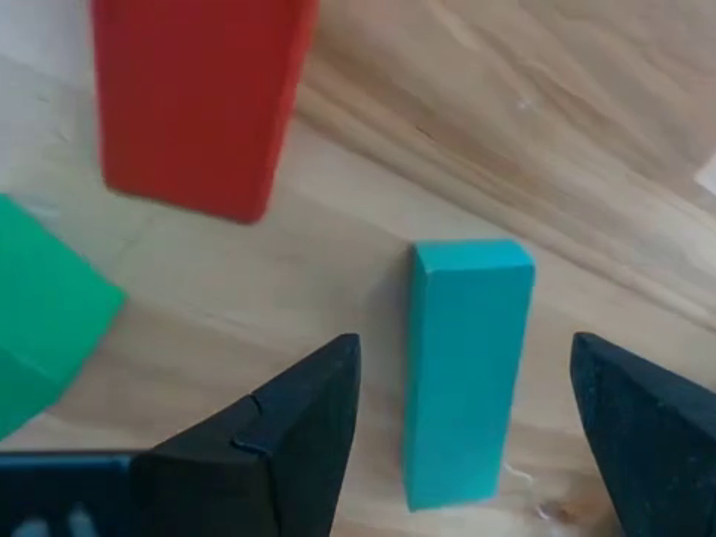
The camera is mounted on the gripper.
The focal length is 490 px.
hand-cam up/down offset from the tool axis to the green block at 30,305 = up: 22 mm
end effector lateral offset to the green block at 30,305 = left: 76 mm
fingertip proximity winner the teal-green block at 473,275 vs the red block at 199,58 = the teal-green block
